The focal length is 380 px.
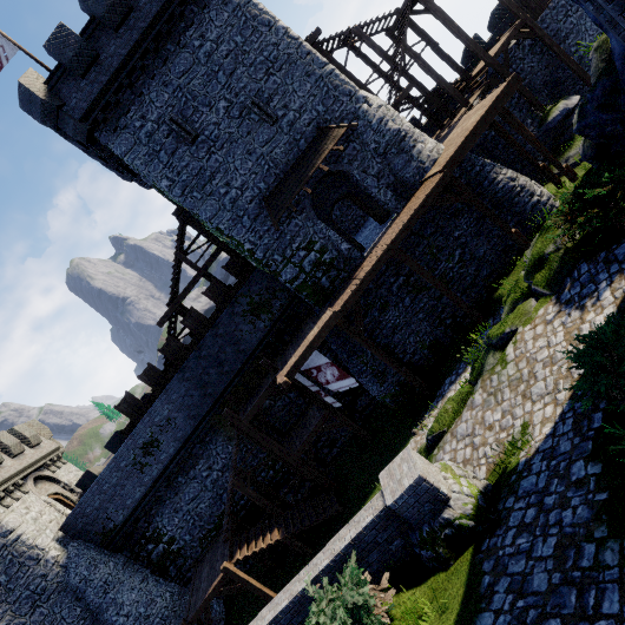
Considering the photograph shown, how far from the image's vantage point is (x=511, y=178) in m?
18.7

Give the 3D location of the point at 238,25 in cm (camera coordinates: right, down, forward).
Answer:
(-352, -1358, 1773)

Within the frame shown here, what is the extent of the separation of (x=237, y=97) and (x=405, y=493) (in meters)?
18.2

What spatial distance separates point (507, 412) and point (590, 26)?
86.6 ft

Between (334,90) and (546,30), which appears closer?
(334,90)

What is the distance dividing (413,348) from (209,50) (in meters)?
17.4

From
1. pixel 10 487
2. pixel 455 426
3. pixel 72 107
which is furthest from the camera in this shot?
pixel 10 487

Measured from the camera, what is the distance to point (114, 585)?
18.4 metres

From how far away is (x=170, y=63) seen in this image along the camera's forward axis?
17506mm

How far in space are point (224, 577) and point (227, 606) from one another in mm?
6561

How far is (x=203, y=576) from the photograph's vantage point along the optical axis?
59.2 ft

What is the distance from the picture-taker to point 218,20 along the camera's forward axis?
1759 cm

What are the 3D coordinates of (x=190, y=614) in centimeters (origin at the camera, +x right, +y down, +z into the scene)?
(-537, 1322, 1622)

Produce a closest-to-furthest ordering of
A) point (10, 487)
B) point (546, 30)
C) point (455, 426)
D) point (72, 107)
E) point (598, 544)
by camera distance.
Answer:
point (598, 544)
point (455, 426)
point (72, 107)
point (10, 487)
point (546, 30)

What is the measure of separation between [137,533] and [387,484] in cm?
1880

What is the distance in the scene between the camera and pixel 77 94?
16.7 m

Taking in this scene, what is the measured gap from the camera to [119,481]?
1997 centimetres

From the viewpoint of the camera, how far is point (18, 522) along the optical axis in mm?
18022

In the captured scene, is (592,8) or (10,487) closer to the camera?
(592,8)

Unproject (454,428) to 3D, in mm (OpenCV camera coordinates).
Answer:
(4384, 3607, 11946)

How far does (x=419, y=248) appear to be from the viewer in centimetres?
1929

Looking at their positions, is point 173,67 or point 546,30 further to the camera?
point 546,30

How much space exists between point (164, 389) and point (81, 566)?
9279 millimetres
